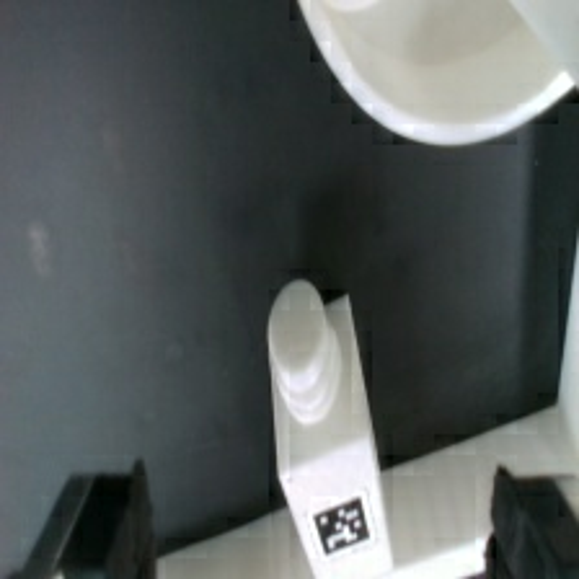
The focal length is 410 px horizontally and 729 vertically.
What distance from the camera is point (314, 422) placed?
0.15m

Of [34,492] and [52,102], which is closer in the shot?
[52,102]

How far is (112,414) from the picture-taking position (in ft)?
0.61

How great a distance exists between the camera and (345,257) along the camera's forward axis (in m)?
0.16

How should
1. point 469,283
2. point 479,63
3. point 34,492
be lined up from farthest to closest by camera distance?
point 34,492, point 469,283, point 479,63

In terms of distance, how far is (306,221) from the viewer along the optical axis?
0.15m

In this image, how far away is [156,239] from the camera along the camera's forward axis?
15.2 cm

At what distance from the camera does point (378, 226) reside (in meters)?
0.16

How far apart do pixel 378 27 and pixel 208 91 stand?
2.13 inches

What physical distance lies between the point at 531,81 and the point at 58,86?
0.14 metres

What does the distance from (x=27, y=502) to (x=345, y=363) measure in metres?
0.17

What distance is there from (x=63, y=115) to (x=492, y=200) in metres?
0.15

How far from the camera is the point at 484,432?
0.691 ft

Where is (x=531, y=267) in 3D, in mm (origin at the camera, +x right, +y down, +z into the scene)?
(98, -4, 170)

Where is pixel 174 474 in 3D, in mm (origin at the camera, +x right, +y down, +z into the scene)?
(-60, 54, 207)

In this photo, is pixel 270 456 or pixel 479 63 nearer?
pixel 479 63

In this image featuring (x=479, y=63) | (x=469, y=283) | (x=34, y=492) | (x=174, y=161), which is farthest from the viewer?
(x=34, y=492)

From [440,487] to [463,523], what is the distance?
0.047ft

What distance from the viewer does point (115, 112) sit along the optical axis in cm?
13.2

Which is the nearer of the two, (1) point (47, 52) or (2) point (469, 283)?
(1) point (47, 52)

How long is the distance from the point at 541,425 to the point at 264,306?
0.14m

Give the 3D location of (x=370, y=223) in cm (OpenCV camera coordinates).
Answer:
(3.0, -1.3, 15.6)

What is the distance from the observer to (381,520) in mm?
173
